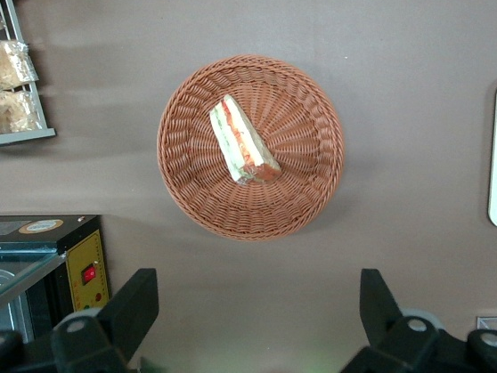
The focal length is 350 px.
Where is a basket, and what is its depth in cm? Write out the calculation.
Pixel: (303, 190)
Edges: (157, 147), (343, 147)
Apparent span = 343 - 157 = 186 px
True span ~ 29.2 cm
Depth = focal length * true span / apparent span = 350 * 29.2 / 186 = 54.9 cm
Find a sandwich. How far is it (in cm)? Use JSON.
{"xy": [242, 141], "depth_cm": 49.2}
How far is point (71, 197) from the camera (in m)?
0.620
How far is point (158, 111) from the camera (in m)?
0.583
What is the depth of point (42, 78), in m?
0.577
